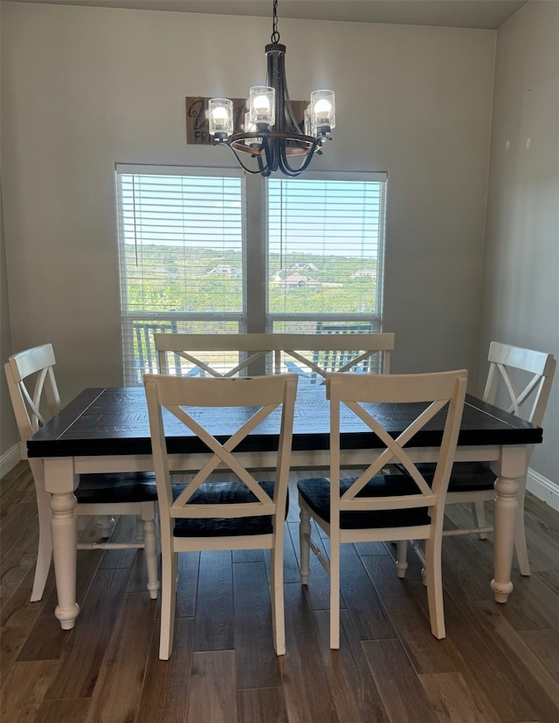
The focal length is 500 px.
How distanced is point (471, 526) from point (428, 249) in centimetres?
194

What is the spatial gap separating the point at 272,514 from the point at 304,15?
3.16m

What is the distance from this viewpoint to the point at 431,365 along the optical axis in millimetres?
3691

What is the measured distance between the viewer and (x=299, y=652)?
5.66 ft

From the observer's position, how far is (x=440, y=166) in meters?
3.52

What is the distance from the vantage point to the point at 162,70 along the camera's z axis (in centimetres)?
324

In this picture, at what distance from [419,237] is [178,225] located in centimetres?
169

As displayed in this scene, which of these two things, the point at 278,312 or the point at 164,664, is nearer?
the point at 164,664

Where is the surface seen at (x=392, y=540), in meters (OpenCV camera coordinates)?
(0.40, 0.63, 1.78)

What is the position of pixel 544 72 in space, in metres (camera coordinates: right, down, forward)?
(1.55, -1.68, 2.92)

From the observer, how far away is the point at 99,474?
212 cm

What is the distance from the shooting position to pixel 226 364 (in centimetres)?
361

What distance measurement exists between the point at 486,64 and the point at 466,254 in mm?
1285

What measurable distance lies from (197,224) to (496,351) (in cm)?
209

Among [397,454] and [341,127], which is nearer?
[397,454]

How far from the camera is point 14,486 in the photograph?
3.05 metres

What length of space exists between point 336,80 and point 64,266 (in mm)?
2213

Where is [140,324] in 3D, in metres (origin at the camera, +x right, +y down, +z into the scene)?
(-0.98, -0.26, 3.51)

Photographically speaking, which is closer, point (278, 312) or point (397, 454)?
point (397, 454)

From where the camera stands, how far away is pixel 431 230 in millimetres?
3572

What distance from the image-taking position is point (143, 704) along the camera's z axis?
4.97ft
